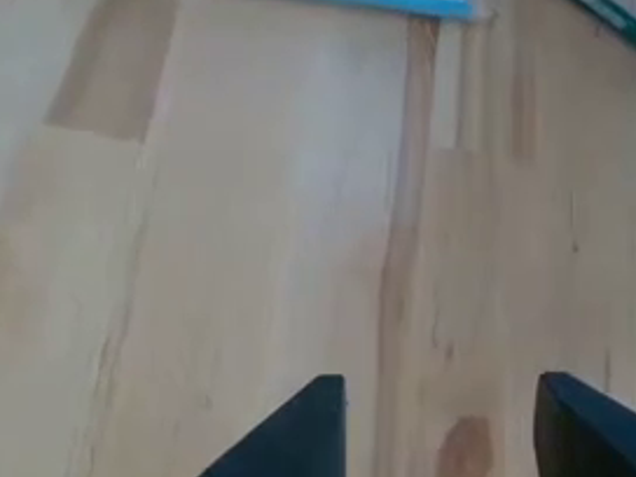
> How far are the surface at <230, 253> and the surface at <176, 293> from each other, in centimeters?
2.1cm
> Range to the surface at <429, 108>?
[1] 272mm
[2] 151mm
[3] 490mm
1
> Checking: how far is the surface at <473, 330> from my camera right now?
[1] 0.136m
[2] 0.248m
2
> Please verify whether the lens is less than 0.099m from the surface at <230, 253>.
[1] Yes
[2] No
2
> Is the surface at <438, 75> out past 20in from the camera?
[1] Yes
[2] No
2
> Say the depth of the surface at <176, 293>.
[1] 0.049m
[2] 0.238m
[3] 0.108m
2
